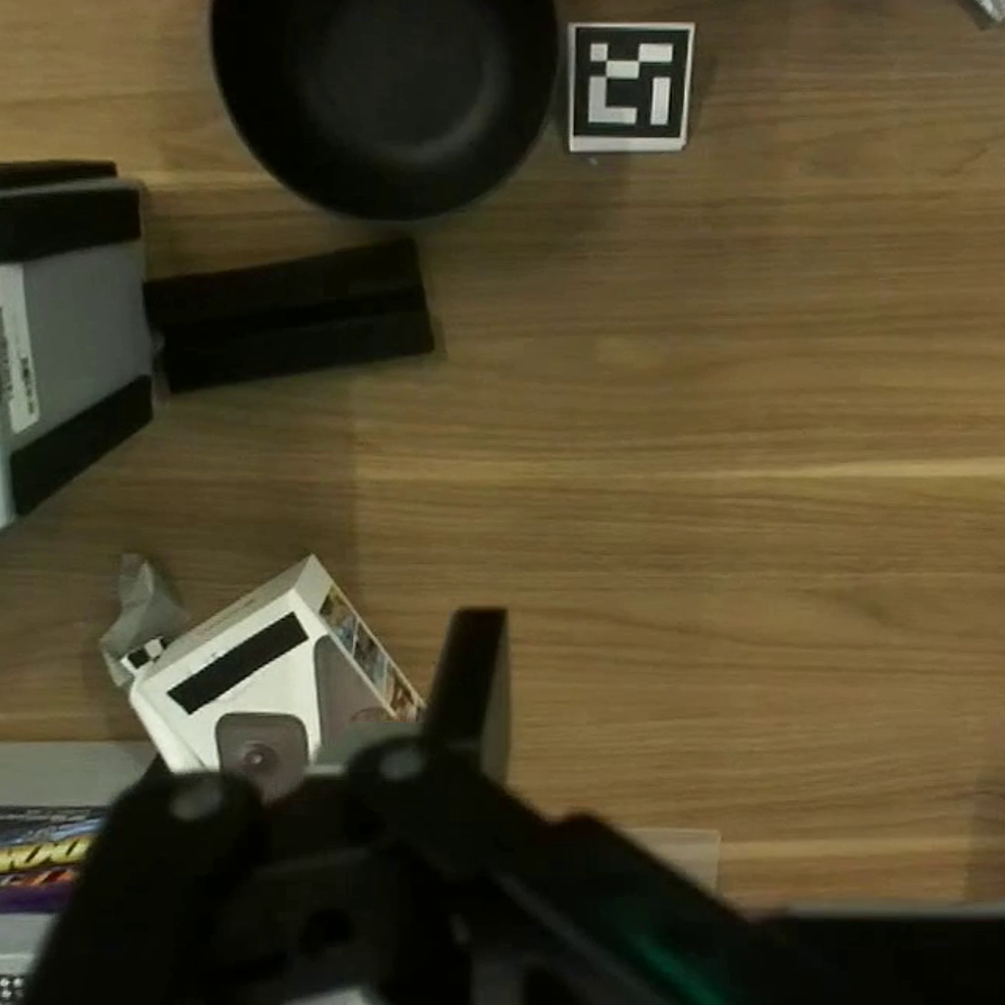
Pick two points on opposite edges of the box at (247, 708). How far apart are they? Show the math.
Physical size ~ 14.2 cm
Opposite edges: (164, 760), (371, 632)
Apparent size = sqrt((371 - 164)**2 + (760 - 632)**2) = 243 px
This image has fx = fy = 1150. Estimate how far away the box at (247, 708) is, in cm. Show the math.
Distance from the camera = focal length * physical size / apparent size = 1150 * 14.2 / 243 = 67.2 cm
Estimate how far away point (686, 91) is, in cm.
63.5
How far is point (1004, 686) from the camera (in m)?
0.758
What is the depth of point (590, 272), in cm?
66.8
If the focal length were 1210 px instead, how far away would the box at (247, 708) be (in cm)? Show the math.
Distance from the camera = focal length * physical size / apparent size = 1210 * 14.2 / 243 = 70.7 cm
